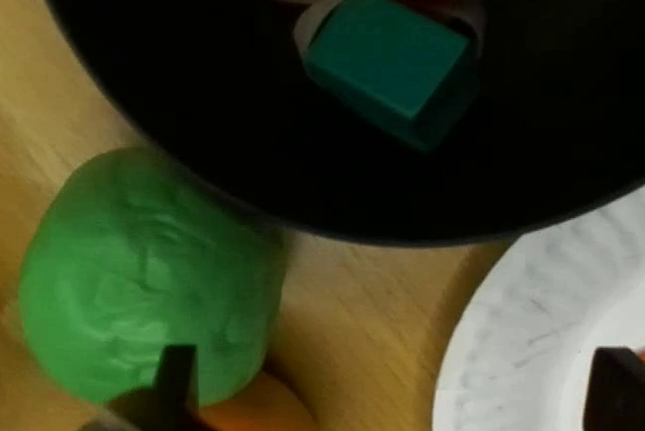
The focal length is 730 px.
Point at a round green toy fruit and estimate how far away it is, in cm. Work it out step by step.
Position in the image: (155, 271)
Opposite edges: (42, 222), (257, 372)
Apparent span = sqrt((257 - 42)^2 + (372 - 222)^2) = 262 px
Physical span ≈ 7.3 cm
Distance = focal length * physical span / apparent span = 730 * 7.3 / 262 = 20.3 cm
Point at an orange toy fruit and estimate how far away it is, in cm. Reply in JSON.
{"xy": [265, 420], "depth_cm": 25.0}
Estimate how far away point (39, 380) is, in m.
0.30
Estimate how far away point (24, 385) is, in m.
0.30
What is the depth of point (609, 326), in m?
0.24
